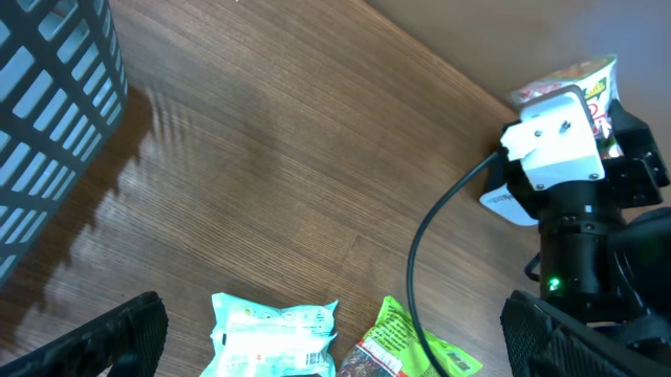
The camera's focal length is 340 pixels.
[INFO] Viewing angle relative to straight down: 21 degrees
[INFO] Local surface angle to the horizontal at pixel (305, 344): 8 degrees
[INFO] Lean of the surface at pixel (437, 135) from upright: 90 degrees
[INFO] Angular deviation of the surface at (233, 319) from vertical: 71 degrees
